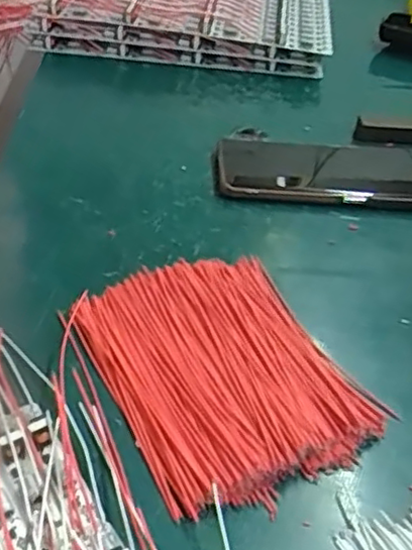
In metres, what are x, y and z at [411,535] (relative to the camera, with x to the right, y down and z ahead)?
(0.090, 0.115, 0.289)

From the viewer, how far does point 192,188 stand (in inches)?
19.63

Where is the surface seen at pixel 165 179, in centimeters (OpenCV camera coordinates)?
(-3.2, -7.4, 51.5)

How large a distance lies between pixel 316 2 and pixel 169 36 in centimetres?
18.4

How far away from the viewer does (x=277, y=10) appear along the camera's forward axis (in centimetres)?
70.8

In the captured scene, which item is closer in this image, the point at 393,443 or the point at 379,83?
the point at 393,443

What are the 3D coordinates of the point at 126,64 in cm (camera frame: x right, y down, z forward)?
(-8.0, -21.3, 67.2)

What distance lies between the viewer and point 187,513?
0.29m

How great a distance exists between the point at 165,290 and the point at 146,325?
28mm

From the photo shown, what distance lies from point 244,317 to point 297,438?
86mm

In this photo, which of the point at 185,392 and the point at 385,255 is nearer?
the point at 185,392

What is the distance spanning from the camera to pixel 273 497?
30.5 centimetres

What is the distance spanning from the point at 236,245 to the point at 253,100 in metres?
0.24

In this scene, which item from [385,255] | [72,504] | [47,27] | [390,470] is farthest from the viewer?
[47,27]

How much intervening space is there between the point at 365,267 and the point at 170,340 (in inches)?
6.50

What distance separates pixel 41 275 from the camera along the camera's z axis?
1.331ft

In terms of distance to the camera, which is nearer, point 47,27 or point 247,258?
point 247,258

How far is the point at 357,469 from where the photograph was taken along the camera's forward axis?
32.6 centimetres

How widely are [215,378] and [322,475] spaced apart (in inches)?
2.78

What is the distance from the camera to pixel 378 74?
71.1 centimetres

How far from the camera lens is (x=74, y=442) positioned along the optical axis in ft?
1.03

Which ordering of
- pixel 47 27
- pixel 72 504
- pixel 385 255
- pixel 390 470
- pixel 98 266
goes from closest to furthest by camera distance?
pixel 72 504 < pixel 390 470 < pixel 98 266 < pixel 385 255 < pixel 47 27

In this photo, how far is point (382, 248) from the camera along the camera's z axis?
0.47m
